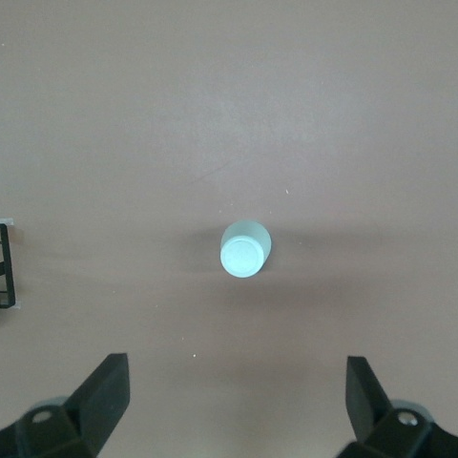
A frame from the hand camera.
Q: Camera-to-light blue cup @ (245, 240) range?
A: 474mm.
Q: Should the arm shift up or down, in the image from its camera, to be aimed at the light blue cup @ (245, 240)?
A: Up.
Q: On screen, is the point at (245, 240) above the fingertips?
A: Yes.
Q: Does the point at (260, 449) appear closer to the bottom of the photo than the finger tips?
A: Yes.
